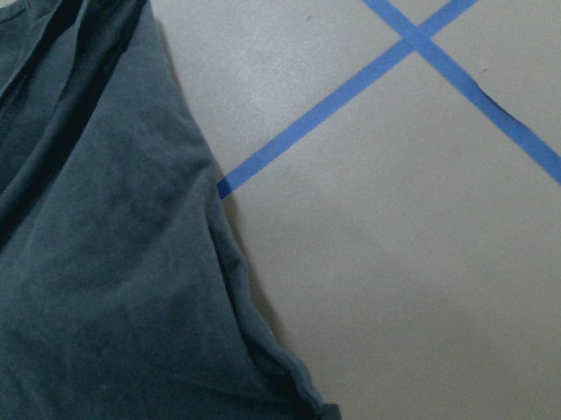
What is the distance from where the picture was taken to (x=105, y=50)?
0.774 feet

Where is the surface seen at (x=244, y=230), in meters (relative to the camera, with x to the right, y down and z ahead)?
(-0.019, 0.011, 0.210)

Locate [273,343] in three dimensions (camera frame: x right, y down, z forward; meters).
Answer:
(-0.004, 0.060, 0.181)

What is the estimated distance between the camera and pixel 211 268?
0.617 feet

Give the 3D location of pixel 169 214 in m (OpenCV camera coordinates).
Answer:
(-0.056, 0.003, 0.201)

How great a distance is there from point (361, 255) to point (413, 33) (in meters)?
0.125

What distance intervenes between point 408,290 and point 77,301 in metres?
0.158

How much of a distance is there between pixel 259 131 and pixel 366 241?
0.083 m

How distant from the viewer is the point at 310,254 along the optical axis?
0.200 meters

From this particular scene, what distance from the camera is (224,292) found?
18.6 centimetres

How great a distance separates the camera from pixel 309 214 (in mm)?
205

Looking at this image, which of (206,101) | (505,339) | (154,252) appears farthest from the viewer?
(206,101)

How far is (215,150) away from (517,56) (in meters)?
0.165

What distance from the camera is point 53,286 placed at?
0.203 m

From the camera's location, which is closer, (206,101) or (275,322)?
(275,322)

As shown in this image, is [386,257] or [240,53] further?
[240,53]

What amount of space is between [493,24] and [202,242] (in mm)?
188

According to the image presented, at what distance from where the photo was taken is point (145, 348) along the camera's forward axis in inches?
7.29

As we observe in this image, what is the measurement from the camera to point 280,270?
0.201 metres

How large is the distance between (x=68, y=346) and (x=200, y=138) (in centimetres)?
12.0

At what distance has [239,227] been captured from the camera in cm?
21.1

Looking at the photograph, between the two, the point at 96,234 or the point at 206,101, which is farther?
the point at 206,101

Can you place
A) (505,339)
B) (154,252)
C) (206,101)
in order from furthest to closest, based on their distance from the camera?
(206,101) > (154,252) > (505,339)
